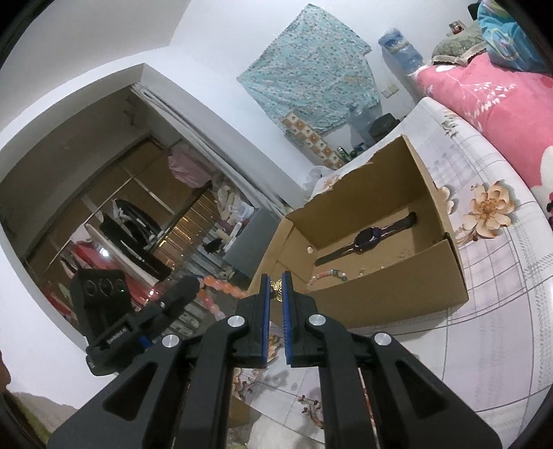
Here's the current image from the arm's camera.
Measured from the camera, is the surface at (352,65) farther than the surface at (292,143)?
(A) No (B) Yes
(A) No
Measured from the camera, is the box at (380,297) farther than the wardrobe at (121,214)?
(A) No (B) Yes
(A) No
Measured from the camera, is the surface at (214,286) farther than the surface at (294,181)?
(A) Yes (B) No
(B) No
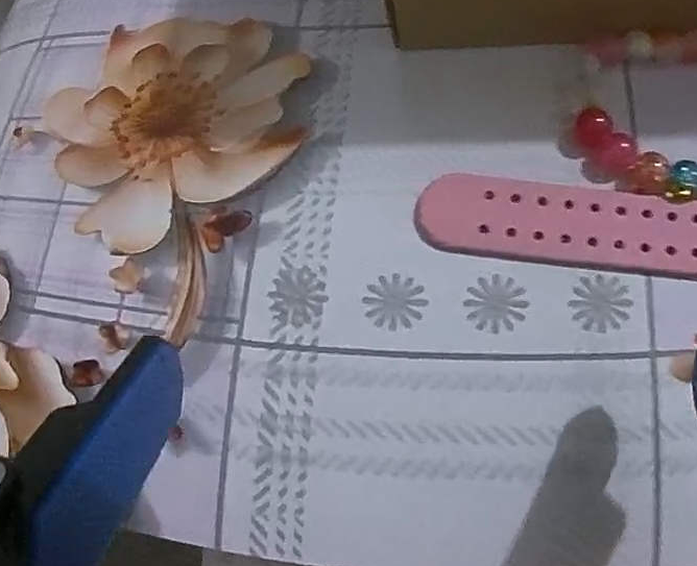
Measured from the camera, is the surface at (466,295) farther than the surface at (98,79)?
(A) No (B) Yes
(A) No
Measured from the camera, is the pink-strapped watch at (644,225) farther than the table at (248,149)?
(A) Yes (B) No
(B) No
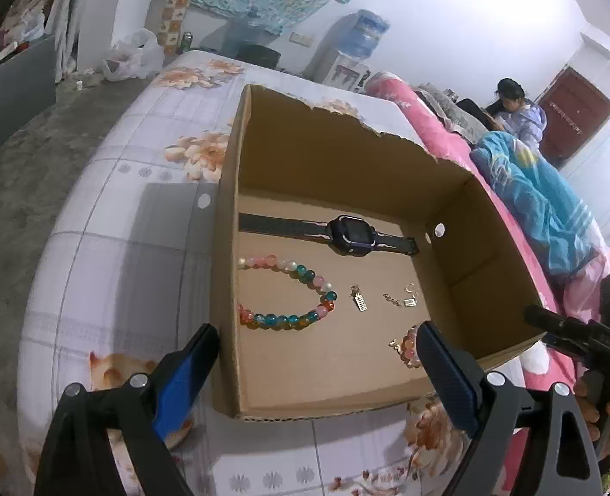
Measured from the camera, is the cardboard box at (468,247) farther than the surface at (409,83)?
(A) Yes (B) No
(B) No
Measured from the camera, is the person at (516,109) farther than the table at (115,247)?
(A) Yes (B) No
(A) Yes
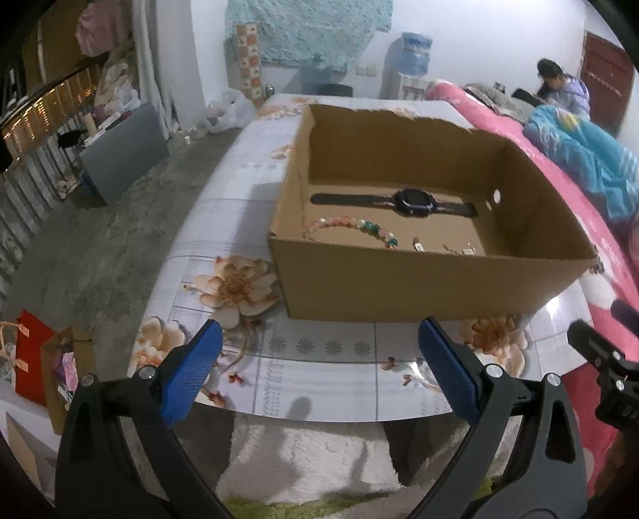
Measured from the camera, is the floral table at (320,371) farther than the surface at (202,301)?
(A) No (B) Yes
(A) No
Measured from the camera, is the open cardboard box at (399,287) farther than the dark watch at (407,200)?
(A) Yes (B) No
(B) No
